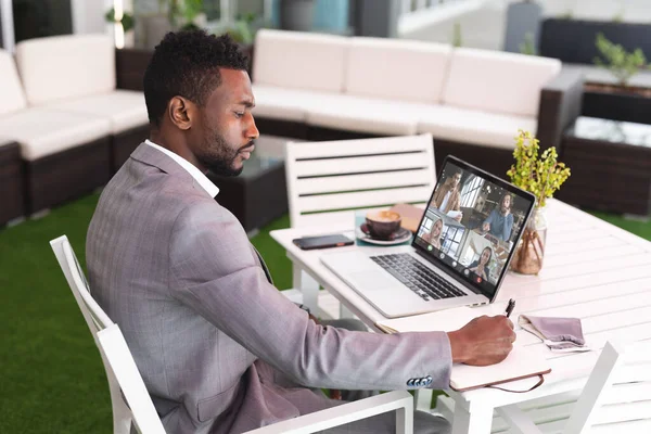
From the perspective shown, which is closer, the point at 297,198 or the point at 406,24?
the point at 297,198

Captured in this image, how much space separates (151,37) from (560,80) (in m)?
3.44

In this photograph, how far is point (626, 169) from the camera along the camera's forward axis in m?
4.77

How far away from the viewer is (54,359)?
311 cm

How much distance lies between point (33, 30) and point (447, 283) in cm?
541

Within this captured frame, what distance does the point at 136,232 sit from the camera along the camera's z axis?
1.53 meters

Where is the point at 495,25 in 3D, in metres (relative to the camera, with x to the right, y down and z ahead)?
(2.24, -2.53, 11.19)

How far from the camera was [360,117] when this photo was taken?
208 inches

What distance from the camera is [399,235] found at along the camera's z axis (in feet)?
7.46

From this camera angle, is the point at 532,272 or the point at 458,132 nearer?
the point at 532,272

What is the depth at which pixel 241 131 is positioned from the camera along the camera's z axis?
1662mm

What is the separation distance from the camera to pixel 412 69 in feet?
18.7

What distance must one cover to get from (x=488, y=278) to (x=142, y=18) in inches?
223

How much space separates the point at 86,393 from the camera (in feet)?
9.47

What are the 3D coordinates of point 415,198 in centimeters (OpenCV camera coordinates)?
(30, -6, 287)

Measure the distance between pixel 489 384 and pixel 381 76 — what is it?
448cm

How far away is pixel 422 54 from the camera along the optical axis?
224 inches

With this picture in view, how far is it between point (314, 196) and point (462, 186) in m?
0.81

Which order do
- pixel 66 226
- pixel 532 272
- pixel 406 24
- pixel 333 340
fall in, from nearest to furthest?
pixel 333 340, pixel 532 272, pixel 66 226, pixel 406 24

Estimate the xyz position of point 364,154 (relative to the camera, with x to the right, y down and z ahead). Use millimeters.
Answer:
(130, -211, 2859)

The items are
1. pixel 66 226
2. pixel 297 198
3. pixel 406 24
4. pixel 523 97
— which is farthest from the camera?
pixel 406 24

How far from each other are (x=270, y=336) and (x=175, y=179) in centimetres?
35

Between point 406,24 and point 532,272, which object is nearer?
point 532,272
